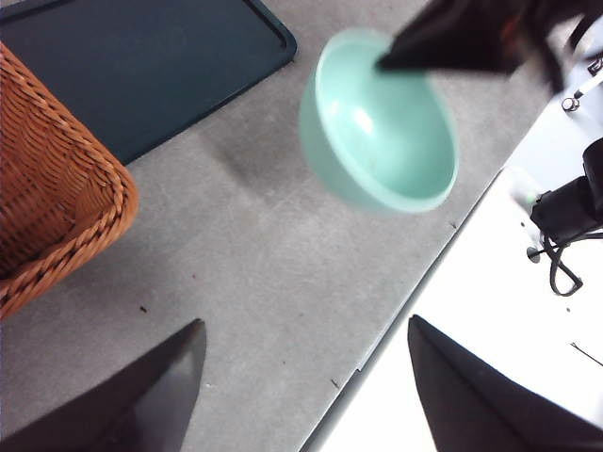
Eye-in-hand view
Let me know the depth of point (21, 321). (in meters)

Depth: 0.279 m.

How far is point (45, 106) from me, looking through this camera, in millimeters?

I'd estimate 275 mm.

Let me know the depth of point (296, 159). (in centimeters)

Roughly 41.4 cm from the viewpoint.

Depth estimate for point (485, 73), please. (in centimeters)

It's about 28.1 cm away.

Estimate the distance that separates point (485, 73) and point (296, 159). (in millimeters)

Somewhere around 188 mm.

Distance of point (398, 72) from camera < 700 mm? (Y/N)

Y

